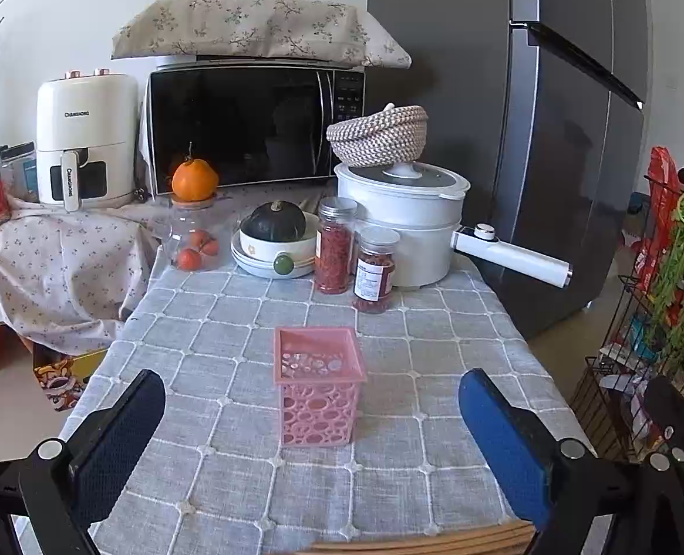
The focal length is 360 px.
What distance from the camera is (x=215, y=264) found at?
640 mm

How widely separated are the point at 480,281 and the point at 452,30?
568 millimetres

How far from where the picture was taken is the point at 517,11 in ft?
1.633

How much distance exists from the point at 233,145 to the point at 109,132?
0.267 metres

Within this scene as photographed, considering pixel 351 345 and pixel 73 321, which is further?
pixel 73 321

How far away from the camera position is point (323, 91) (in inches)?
26.59

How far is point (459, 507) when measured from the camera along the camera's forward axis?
0.273 meters

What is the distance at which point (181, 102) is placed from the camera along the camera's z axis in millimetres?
564

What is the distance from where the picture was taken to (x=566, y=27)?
50.4cm

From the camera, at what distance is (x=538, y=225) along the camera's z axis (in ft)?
2.340

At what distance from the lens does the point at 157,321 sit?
18.82 inches

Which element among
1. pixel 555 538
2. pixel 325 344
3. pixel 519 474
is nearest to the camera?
pixel 555 538

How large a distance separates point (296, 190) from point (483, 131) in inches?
16.97

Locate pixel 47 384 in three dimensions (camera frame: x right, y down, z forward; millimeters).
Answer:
(-641, 241, 574)

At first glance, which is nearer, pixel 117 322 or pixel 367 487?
pixel 367 487

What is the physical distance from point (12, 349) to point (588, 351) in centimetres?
181.8

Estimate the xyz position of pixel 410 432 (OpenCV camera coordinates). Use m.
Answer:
(0.075, 0.164, 0.357)

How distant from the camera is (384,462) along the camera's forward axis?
321 millimetres

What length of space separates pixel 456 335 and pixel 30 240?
2.671 ft

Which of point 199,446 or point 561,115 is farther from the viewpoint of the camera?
point 561,115

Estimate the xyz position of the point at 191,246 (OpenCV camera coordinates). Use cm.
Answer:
(-28.5, -5.8, 64.1)

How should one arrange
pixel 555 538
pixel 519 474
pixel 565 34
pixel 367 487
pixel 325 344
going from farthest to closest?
pixel 565 34, pixel 325 344, pixel 367 487, pixel 519 474, pixel 555 538

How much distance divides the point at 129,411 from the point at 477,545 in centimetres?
30.3
